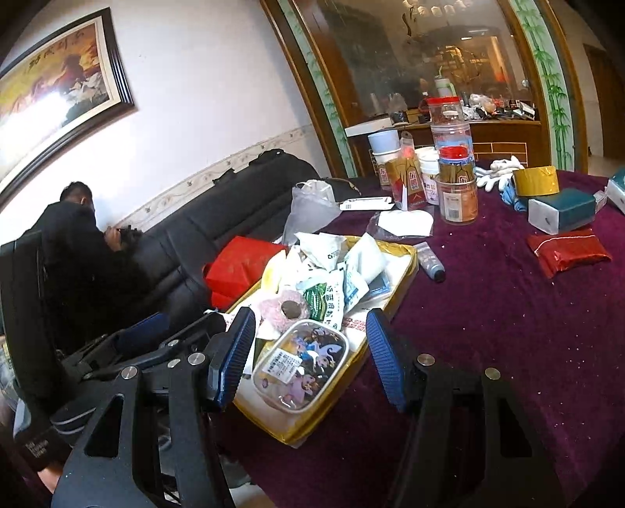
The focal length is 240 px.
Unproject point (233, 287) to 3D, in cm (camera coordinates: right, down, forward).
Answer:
(-27.5, 11.0, 83.5)

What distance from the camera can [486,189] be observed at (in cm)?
42.1

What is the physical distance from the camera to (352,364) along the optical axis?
0.205m

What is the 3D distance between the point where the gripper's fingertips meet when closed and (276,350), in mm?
110

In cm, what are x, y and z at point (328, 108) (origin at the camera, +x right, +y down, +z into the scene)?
(13.1, -103.3, 146.7)

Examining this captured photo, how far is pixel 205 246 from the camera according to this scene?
3.530 feet

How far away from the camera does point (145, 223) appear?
1067 millimetres

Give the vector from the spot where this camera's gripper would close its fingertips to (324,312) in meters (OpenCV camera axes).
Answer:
(0.016, 0.026, 0.136)

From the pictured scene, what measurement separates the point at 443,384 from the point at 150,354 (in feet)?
0.432

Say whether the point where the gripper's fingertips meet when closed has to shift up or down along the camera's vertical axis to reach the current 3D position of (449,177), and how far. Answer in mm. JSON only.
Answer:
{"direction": "up", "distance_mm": 170}

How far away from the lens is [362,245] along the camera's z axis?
0.322 meters

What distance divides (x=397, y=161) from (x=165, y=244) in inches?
40.36

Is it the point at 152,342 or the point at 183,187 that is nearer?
the point at 152,342

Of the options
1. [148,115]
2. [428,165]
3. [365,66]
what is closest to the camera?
[428,165]

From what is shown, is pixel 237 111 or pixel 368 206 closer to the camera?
pixel 368 206

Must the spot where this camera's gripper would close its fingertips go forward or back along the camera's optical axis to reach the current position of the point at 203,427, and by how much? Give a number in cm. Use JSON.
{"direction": "back", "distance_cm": 8.2}

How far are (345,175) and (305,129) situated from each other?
1.604 feet

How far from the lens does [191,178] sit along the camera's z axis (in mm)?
1225

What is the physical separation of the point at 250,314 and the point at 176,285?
3.412 feet

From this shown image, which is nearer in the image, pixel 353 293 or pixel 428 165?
pixel 353 293

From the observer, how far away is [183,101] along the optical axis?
3.492ft

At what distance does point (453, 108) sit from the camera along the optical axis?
15.05 inches

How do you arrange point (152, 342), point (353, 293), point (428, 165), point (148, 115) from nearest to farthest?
1. point (152, 342)
2. point (353, 293)
3. point (428, 165)
4. point (148, 115)

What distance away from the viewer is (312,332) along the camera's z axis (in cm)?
23.1

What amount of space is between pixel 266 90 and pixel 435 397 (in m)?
1.867

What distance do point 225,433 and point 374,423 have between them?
0.159 metres

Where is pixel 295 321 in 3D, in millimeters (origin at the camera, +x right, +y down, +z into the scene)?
(-15, 68, 245)
